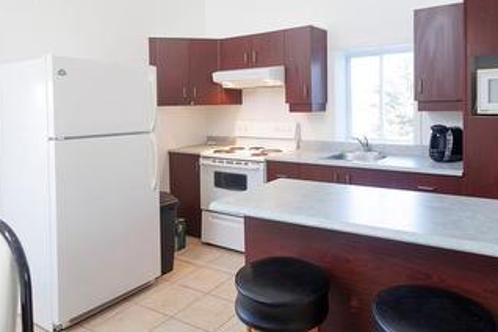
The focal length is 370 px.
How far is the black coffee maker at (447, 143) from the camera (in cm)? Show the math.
Endpoints: (445, 125), (445, 162)
Physical span ≈ 29.2 cm
Span in the image = 162 - 125 = 37 px
Distance from the camera = focal length × physical span / span in the image = 370 × 29.2 / 37 = 292.0 cm
